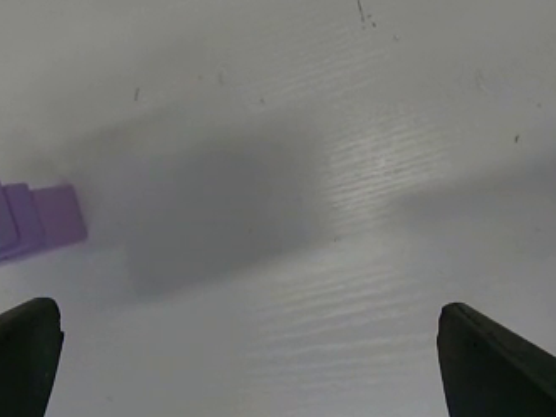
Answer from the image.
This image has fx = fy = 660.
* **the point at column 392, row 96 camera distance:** 0.273m
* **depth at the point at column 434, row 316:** 0.276m
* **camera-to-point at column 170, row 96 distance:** 0.315m
